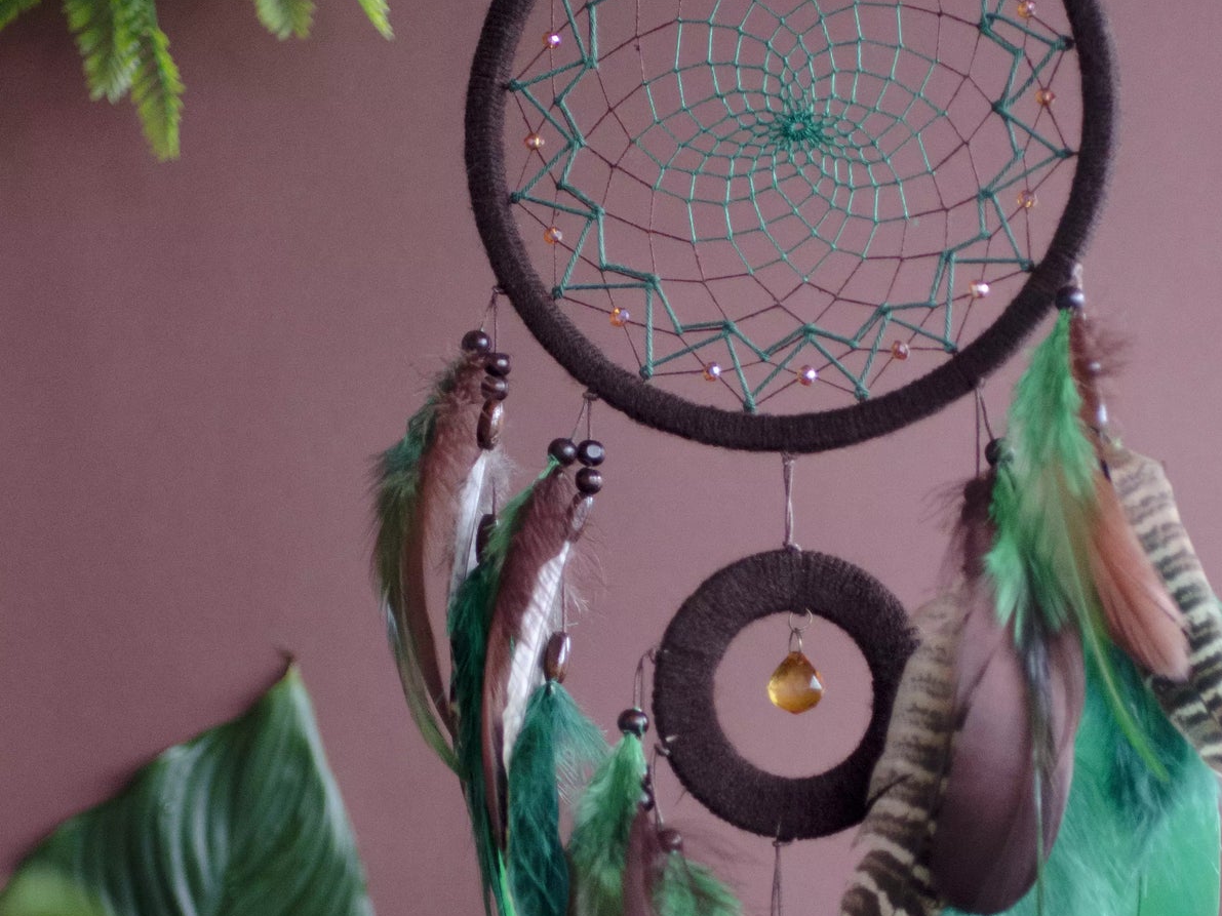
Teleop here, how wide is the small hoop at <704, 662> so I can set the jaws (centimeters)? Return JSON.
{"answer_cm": 8.9}
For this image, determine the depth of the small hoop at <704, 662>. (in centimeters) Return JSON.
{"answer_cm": 70.5}
